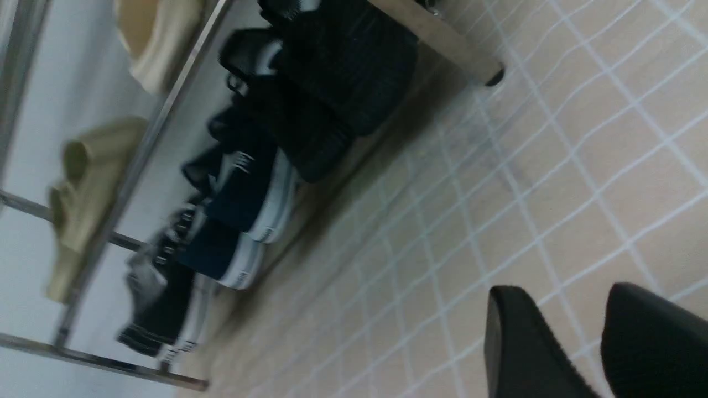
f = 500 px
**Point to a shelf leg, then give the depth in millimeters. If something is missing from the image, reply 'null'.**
(442,38), 404 millimetres

